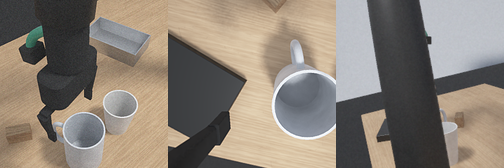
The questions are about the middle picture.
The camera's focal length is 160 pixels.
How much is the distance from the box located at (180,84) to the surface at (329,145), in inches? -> roughly 11.6 in
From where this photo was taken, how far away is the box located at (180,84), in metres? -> Somewhere near 0.298 m.
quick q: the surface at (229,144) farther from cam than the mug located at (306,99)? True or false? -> true
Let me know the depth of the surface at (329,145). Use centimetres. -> It's about 29.9 cm away.
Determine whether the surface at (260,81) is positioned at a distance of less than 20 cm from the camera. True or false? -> false
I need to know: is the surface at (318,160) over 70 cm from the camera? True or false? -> false
